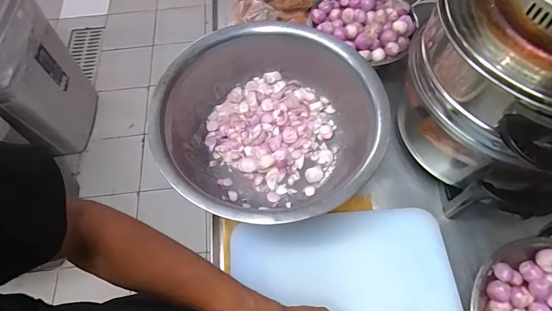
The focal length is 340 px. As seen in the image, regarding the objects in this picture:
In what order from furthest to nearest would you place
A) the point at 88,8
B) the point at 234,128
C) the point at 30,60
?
the point at 88,8 → the point at 30,60 → the point at 234,128

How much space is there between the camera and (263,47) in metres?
0.664

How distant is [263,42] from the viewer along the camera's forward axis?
2.156 ft

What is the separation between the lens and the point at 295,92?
0.685m

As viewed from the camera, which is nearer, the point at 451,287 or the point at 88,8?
the point at 451,287

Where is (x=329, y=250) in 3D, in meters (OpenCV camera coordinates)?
(0.092, 0.161, 0.583)

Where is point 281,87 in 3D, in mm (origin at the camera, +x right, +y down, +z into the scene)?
(12, -140, 701)

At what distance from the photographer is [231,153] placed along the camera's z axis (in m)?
0.646

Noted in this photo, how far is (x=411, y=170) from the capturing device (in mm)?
631

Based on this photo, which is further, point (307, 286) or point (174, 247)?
point (307, 286)

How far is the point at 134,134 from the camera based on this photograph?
5.577ft

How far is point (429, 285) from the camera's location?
526 mm

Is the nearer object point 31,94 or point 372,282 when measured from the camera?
point 372,282

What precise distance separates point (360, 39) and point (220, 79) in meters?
0.287

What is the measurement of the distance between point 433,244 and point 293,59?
1.363ft

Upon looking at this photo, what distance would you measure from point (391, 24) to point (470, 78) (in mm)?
267

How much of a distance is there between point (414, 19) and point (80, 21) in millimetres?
2085

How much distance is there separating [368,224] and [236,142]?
27.9 centimetres

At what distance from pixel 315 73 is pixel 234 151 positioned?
0.225 m

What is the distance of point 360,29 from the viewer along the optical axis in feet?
2.280

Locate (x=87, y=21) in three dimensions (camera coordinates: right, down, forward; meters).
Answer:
(-1.151, -0.817, 2.087)

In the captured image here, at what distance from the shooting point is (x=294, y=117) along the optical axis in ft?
2.177

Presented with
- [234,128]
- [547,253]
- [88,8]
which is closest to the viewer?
[547,253]
